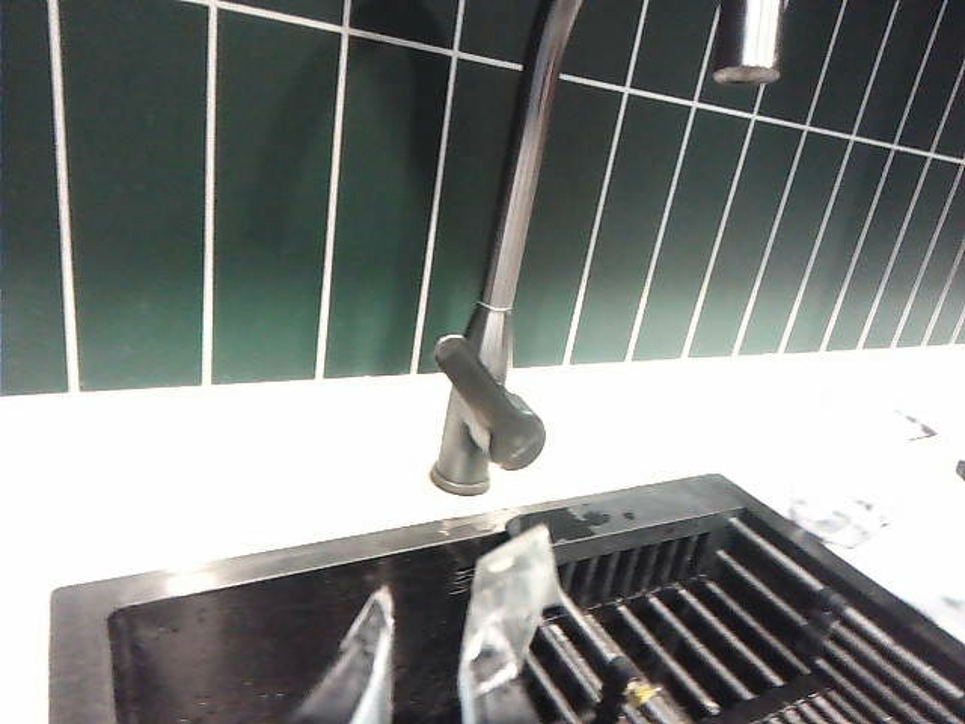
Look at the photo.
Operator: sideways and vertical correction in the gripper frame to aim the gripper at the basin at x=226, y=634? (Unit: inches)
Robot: You'd move 5.6 inches left and 9.3 inches down.
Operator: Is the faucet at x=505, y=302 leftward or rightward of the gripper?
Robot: Right.
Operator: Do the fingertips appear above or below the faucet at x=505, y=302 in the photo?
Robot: The fingertips appear below the faucet at x=505, y=302 in the photo.
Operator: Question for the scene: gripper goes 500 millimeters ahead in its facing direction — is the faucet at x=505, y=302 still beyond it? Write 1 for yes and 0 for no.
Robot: 0
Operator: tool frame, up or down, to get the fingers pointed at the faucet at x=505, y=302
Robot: The gripper should go down.
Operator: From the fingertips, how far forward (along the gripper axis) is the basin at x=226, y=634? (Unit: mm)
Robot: Around 195 millimeters to go.
